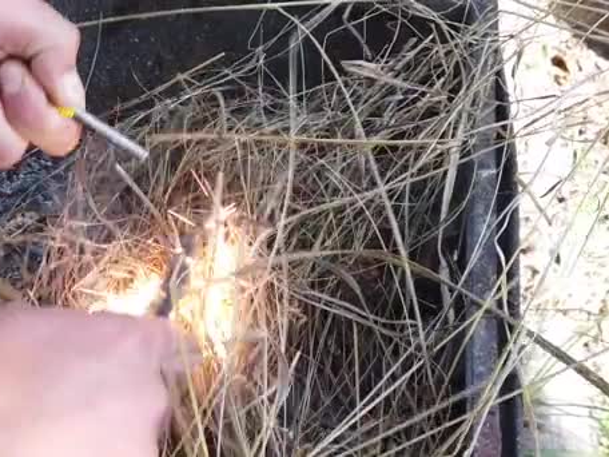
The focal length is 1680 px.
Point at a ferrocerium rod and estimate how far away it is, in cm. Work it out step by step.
Pixel: (106, 131)
Edge pixels: (59, 107), (147, 157)
Span in the image = √((147 − 59)² + (157 − 107)²) = 101 px
True span ≈ 4.2 cm
Depth = focal length × true span ÷ span in the image = 1680 × 4.2 ÷ 101 = 69.9 cm
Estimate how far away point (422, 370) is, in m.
0.779
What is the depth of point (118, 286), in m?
0.834
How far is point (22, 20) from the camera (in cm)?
68.2
